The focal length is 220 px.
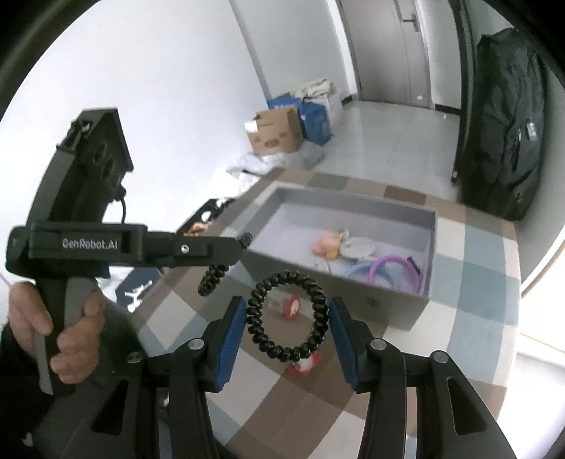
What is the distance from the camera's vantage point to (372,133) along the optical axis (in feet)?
4.44

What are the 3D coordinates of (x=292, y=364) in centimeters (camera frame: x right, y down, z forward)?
(0.4, 10.5, 17.3)

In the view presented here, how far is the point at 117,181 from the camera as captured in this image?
0.15m

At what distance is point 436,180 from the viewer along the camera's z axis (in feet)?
2.90

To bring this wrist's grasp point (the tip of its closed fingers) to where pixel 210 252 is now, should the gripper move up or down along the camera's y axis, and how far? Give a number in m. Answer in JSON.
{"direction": "up", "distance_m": 0.032}

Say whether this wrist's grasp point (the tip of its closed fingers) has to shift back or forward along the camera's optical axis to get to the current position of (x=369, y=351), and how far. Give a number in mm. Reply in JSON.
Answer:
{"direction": "back", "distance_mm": 57}

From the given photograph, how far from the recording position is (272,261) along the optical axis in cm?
18.4

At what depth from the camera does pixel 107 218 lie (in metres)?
0.71

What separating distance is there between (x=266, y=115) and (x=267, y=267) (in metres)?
1.13

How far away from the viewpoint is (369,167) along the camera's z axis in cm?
107.1

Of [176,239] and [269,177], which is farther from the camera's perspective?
[269,177]

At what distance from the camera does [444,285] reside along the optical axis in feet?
0.59

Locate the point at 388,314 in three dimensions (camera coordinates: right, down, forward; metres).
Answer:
(0.080, 0.055, 0.157)

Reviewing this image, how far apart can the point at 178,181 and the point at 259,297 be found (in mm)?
1035

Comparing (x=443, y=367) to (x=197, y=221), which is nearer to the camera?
(x=443, y=367)

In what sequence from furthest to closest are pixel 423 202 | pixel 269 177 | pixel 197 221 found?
1. pixel 197 221
2. pixel 269 177
3. pixel 423 202

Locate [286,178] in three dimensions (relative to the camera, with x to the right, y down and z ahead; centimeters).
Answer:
(-0.3, -11.9, 37.6)

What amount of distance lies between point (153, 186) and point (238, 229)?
0.82m

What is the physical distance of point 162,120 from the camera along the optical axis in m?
0.76

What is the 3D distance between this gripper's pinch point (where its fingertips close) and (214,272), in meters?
0.06

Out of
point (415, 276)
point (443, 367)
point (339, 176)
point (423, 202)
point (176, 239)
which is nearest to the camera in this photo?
point (443, 367)

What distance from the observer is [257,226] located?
23.6 cm

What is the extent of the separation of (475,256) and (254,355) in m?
0.26

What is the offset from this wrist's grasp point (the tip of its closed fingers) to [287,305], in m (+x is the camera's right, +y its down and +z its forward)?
(-0.002, 0.019, 0.068)

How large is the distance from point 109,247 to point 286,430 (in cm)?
18.0

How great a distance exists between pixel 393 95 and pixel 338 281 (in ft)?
8.19

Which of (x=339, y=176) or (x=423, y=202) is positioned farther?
(x=339, y=176)
